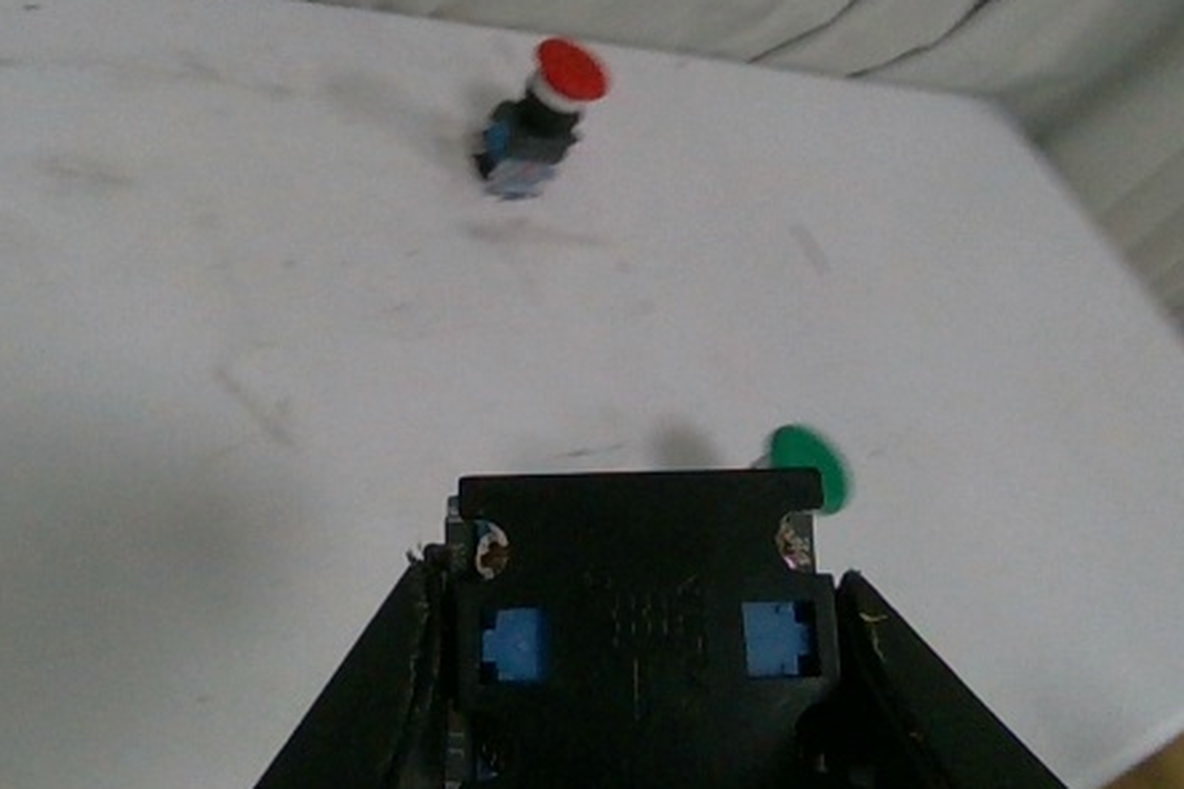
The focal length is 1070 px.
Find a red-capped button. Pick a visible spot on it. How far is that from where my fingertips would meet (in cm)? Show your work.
Where the fingertips would meet: at (621, 567), depth: about 10.2 cm
Red-capped button: at (569, 67), depth: about 48.9 cm
Forward = object depth - fingertip depth = 48.9 - 10.2 = 38.7 cm
Right of the fingertips: about 1.0 cm
Down from the fingertips: about -14.8 cm
Distance = sqrt(forward^2 + right^2 + down^2) = sqrt(38.7^2 + 1.0^2 + (-14.8)^2) = 41.4 cm
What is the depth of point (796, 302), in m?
0.602
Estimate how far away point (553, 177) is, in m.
0.557
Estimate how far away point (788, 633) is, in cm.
8.7
